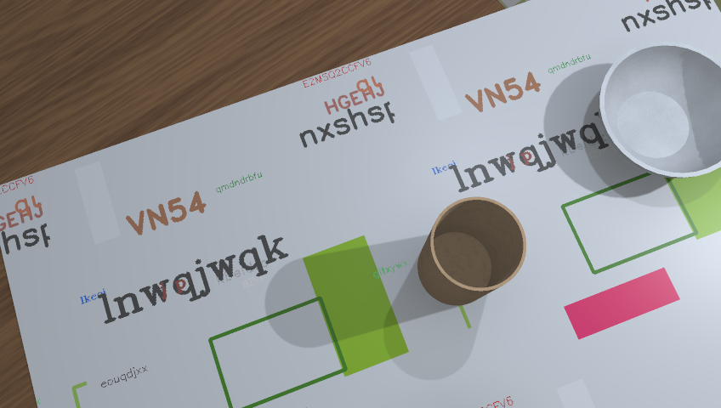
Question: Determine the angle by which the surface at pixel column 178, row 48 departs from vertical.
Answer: 90°

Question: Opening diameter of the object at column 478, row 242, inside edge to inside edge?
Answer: 4.8 centimeters

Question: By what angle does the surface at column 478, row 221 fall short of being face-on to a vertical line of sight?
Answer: 90°

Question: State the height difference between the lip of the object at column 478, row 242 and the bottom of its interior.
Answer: 8.6 centimeters

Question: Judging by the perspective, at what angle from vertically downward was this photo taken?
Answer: 14°

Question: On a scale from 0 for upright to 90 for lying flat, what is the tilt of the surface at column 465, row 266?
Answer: 90°

